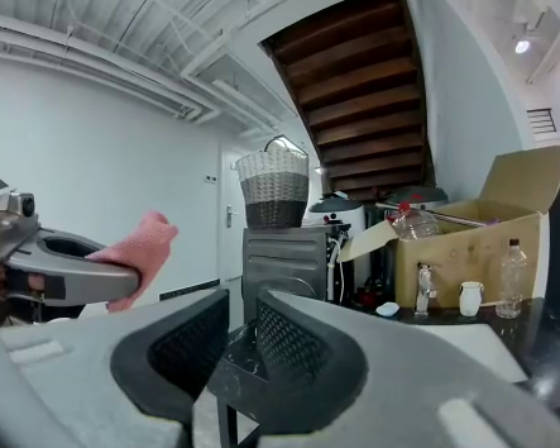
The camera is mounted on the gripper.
Input: Tell which is farther away: the surface at <397, 160> or the surface at <110, 105>.
Output: the surface at <397, 160>
Input: Roughly how far is the surface at <110, 105> from the surface at <209, 271> in the actual scene? A rough figure will do.
Output: 231 cm
Input: Please report how much more distance separates the camera from the surface at <161, 296> than from the surface at <157, 223>. A rough figure will do.
Output: 170 cm
Input: Give the depth of the surface at <171, 139> relative to the camera. A rough figure will do.
Output: 191 cm
